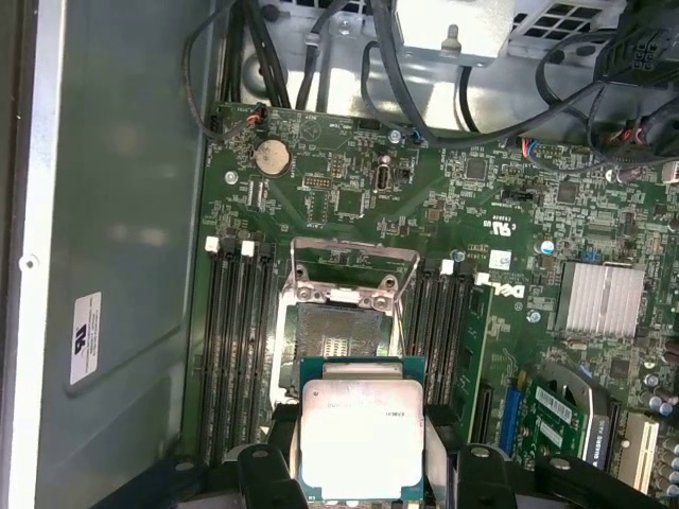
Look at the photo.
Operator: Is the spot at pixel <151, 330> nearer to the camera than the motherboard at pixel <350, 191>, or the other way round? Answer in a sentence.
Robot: From the camera's viewpoint, the closer of the motherboard at pixel <350, 191> and the spot at pixel <151, 330> is the spot at pixel <151, 330>.
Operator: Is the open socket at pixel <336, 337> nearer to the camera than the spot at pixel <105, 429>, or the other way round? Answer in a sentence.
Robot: From the camera's viewpoint, the closer of the spot at pixel <105, 429> and the open socket at pixel <336, 337> is the spot at pixel <105, 429>.
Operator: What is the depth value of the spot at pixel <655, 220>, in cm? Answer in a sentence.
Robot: In camera coordinates, the spot at pixel <655, 220> has a depth of 26.1 centimetres.
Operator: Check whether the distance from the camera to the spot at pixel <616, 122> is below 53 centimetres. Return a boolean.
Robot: true
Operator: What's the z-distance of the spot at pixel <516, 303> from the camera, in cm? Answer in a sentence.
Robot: The camera is separated from the spot at pixel <516, 303> by 26.3 centimetres.
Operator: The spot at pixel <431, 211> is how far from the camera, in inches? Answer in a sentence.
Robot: In this image, the depth of the spot at pixel <431, 211> is roughly 10.1 inches.
